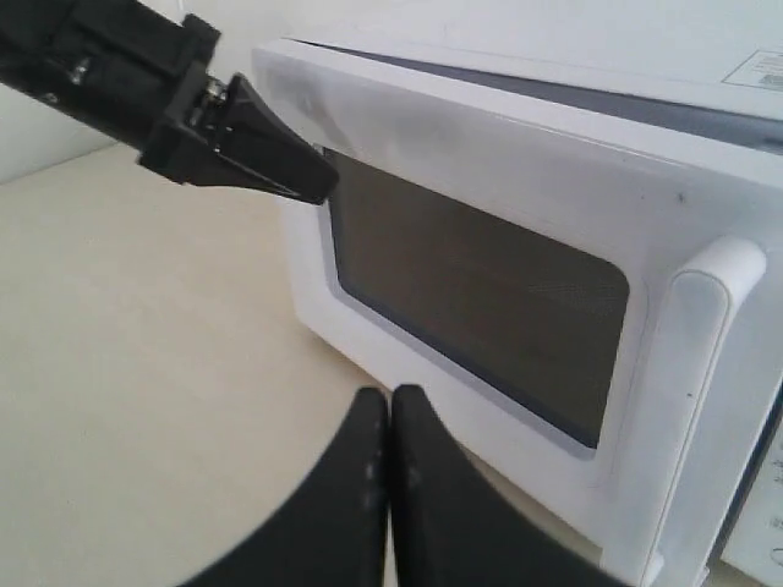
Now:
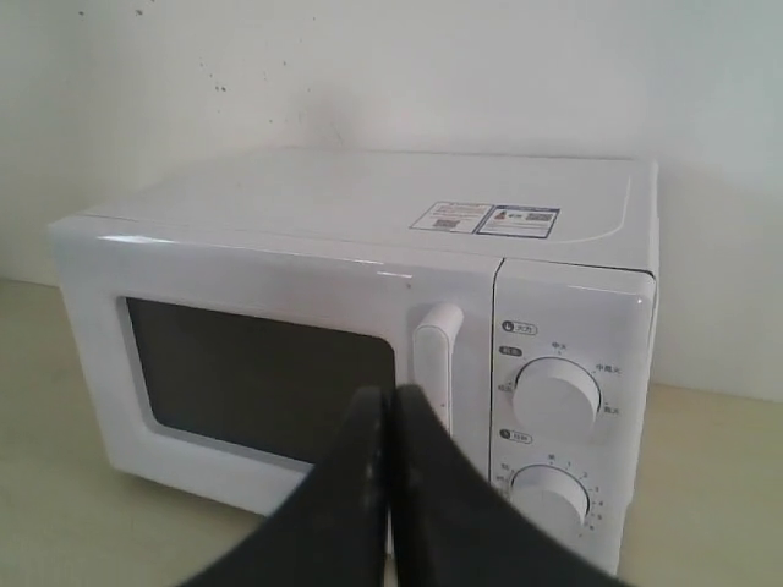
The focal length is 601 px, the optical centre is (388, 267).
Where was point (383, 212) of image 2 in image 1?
[663, 60]
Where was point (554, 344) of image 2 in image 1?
out of view
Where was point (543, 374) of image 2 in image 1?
out of view
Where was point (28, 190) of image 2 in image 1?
[234, 27]
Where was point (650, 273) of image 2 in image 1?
out of view
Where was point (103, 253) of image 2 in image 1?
[304, 89]
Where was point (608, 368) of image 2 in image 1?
out of view
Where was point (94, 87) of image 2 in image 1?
out of view
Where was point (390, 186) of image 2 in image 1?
[667, 29]
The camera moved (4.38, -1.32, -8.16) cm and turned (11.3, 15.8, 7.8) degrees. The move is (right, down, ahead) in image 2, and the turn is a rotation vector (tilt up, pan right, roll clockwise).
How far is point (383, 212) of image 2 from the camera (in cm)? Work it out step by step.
Same point in image 1: (663, 60)
Lens distortion: small
Corrected for the turn = (663, 60) rotated by (-11.3, -15.8, -7.8) degrees = (454, 176)
Parallax in x = 454 − 383 = 71 px
Pixels from centre = 454 − 388 = 66 px
Depth = (focal length × move right − pixels from centre × move ahead) / parallax = (601 × 4.38 − 66 × (-8.16)) / 71 = (2632.38 − (-538.56)) / 71 = 3170.94 / 71 = 44.7 cm
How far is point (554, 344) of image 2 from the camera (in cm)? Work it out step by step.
Same point in image 1: out of view, so can't triangulate
Depth ≈ 33.6 cm
